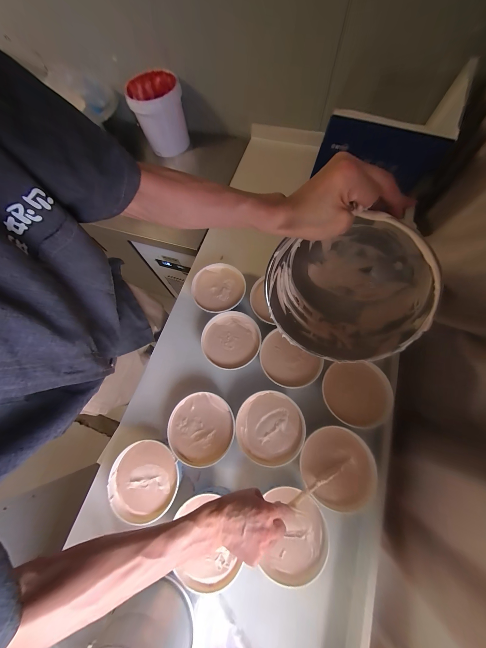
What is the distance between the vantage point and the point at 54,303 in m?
0.220

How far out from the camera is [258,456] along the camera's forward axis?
19.39 inches

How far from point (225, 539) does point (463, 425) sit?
0.517 m

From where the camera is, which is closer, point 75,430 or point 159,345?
point 159,345

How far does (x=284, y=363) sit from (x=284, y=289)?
21.6cm

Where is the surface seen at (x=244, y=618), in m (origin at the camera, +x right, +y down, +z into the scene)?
(0.004, 0.613, 0.448)

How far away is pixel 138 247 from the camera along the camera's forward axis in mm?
909

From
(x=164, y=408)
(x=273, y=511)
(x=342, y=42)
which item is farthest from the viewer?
(x=164, y=408)

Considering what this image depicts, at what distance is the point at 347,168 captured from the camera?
21.0 cm

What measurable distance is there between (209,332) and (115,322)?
0.869ft

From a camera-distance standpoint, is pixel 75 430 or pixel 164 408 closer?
pixel 164 408

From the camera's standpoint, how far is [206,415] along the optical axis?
524 millimetres

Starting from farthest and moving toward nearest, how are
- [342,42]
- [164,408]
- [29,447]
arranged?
[164,408] > [342,42] > [29,447]

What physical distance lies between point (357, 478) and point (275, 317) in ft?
1.266

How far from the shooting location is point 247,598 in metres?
0.474

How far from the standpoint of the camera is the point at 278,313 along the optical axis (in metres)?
0.406

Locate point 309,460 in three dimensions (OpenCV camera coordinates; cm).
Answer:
(15.1, 31.0, 48.9)

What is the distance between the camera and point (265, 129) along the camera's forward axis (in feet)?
2.839

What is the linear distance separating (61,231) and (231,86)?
736 mm

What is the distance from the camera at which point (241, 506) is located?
0.358 m

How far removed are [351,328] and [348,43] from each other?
0.542m

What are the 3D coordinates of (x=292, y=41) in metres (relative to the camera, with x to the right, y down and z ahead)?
(0.093, -0.529, 0.403)

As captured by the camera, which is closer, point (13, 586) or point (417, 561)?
point (13, 586)
